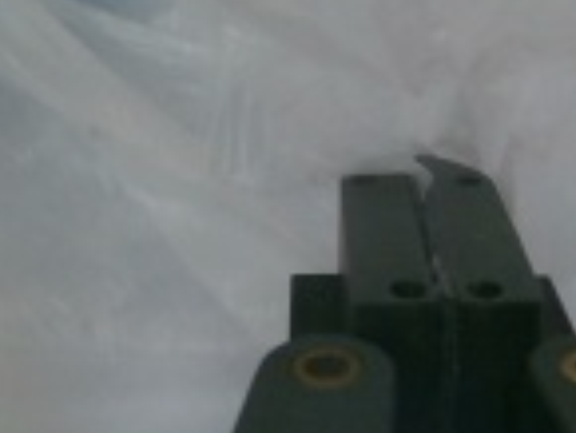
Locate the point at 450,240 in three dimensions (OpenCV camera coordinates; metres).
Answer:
(0.018, 0.003, 0.094)

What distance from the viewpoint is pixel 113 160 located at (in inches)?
5.93

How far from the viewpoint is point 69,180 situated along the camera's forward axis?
15.1 centimetres

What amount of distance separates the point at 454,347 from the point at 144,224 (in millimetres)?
75

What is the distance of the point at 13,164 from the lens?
154 millimetres

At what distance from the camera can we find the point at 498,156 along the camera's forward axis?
0.14 metres

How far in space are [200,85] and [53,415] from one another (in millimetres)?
61

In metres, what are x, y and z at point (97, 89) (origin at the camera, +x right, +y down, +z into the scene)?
(-0.034, -0.023, 0.157)

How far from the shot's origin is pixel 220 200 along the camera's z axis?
0.14 meters

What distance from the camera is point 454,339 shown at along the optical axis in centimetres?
8.2

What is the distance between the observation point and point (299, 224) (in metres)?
0.14

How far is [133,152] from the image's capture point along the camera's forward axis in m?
0.15

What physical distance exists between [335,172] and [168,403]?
0.145 feet

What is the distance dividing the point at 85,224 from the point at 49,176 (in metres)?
0.01

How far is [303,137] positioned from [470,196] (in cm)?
4.3

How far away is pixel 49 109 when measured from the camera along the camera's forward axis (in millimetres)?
157

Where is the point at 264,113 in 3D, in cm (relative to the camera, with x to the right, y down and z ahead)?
(-0.4, -1.8, 14.8)
